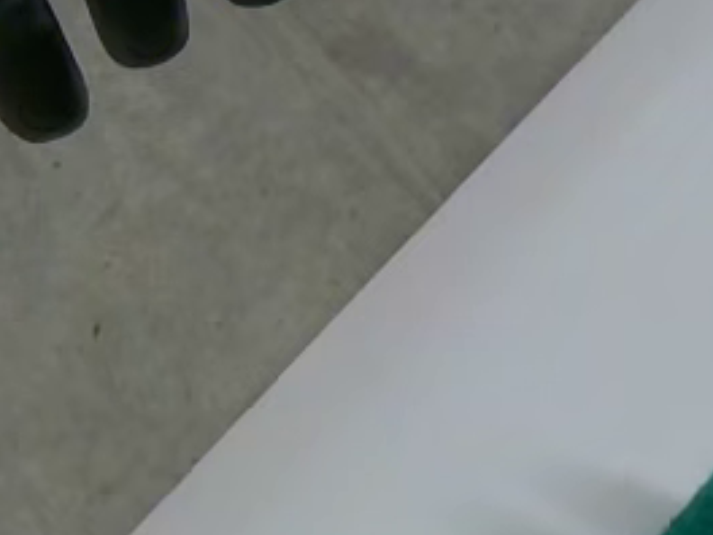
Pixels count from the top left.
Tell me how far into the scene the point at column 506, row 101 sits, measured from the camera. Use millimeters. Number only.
717
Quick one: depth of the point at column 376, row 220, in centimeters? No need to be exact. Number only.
69
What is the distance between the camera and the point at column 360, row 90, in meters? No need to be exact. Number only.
0.69
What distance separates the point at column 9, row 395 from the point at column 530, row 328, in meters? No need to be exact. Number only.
0.34
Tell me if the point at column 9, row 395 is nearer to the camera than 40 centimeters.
no
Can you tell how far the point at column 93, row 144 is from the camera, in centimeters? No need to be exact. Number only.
64
